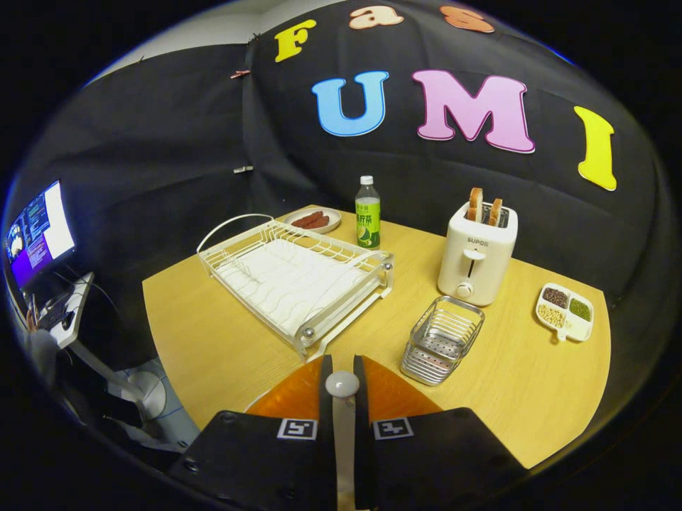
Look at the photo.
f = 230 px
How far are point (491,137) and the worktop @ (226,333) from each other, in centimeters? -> 83.9 centimeters
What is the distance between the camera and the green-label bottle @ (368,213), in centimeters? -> 52.6 centimeters
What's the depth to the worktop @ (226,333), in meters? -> 0.371 meters
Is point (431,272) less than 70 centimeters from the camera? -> yes
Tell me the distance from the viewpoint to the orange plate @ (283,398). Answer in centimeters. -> 8.3 centimeters
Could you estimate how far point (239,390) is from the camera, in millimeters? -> 264 millimeters
